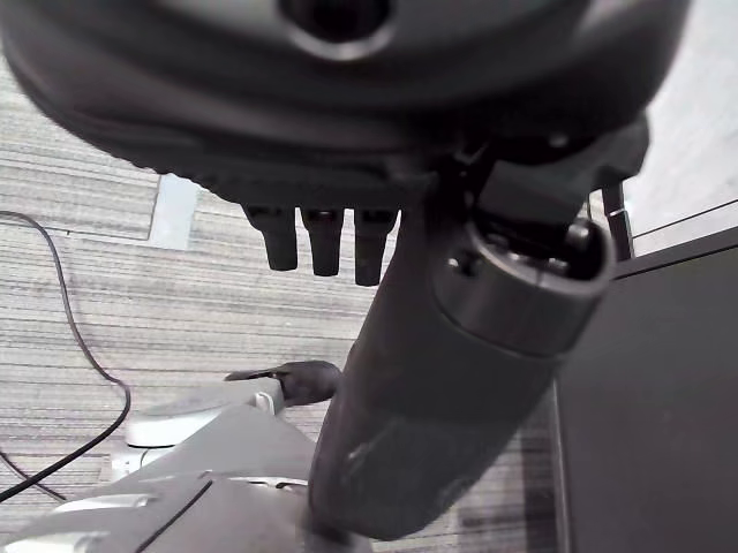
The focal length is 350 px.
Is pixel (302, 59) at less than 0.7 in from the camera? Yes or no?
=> No.
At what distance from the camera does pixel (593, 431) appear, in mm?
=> 402 mm.
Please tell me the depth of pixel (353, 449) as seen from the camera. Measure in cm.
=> 9.0 cm.
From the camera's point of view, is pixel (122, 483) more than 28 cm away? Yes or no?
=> No.
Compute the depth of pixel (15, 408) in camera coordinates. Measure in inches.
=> 19.1 in.
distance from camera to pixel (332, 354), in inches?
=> 24.3 in.
